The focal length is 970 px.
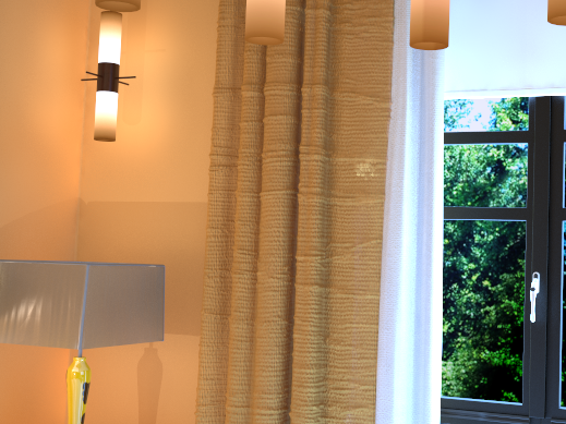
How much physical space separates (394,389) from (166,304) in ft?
3.71

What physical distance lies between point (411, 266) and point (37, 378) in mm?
1686

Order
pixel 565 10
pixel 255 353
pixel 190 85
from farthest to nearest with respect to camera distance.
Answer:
pixel 190 85, pixel 255 353, pixel 565 10

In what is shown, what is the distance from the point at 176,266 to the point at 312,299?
2.55ft

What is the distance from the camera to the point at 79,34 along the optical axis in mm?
4320

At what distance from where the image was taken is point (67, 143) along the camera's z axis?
426 centimetres

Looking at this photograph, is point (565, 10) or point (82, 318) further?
point (82, 318)

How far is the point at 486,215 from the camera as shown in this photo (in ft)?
12.2

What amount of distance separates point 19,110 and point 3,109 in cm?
8

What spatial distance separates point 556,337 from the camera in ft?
11.7

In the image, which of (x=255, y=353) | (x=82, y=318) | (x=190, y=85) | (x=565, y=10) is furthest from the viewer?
(x=190, y=85)

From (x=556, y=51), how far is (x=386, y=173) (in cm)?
82

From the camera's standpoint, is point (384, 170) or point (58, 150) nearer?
point (384, 170)

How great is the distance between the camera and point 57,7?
4.19 metres

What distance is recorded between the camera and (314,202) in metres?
3.57

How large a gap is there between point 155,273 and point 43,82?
994 mm

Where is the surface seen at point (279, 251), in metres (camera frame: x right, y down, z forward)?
(-0.01, 0.15, 3.61)

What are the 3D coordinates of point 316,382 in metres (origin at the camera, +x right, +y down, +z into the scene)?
(0.13, 0.62, 3.55)

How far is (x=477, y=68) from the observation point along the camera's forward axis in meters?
3.75

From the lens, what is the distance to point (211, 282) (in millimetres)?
3765

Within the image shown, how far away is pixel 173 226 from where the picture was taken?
4.10 m

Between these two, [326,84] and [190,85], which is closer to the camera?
[326,84]

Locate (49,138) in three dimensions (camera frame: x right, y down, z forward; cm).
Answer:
(-98, -31, 417)
